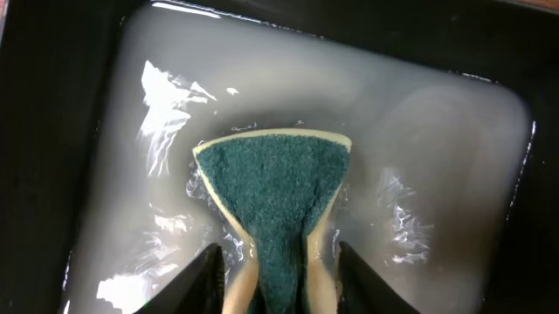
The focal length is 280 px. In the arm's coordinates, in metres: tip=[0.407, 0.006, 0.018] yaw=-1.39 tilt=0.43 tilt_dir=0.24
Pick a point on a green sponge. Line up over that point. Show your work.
Green sponge: at (274, 170)
Where the gripper would land: (277, 257)
Offset right in the picture ≈ -0.001 m
Offset up in the picture ≈ 0.030 m
Picture right, in the arm's axes = (cos(yaw), sin(yaw)) = (cos(-1.39), sin(-1.39)) = (0.180, -0.984)
Picture up, in the arm's axes = (-sin(yaw), cos(yaw)) = (0.984, 0.180)
Move = offset right × picture right + offset up × picture up = -0.001 × (0.180, -0.984) + 0.030 × (0.984, 0.180) = (0.029, 0.006) m
Goal = tip + move = (0.407, 0.006) + (0.029, 0.006) = (0.436, 0.012) m
Length of the move = √(0.029² + 0.006²) = 0.030 m
Lined up already (within 0.02 m)? 0.030 ≥ 0.02, so no
